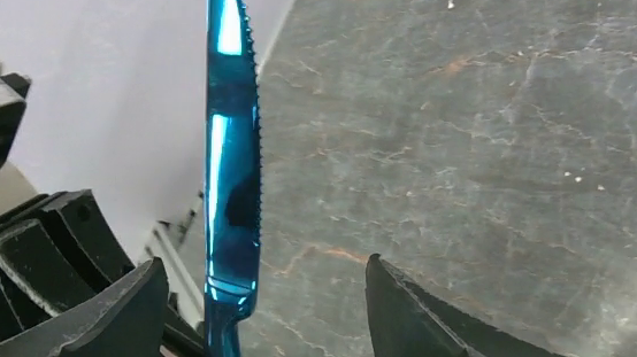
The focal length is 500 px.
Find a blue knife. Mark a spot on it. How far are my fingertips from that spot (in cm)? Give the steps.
Where the fingertips would meet: pixel (265, 270), depth ≈ 15.0 cm
Blue knife: pixel (231, 195), depth ≈ 15.3 cm
Forward = object depth - fingertip depth = 15.3 - 15.0 = 0.3 cm
Right of the fingertips ≈ -1.1 cm
Down from the fingertips ≈ -2.2 cm
Distance = √(forward² + right² + down²) = √(0.3² + (-1.1)² + (-2.2)²) = 2.5 cm
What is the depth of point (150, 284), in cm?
12.7
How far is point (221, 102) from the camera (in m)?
0.140
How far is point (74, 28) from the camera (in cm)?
56.2
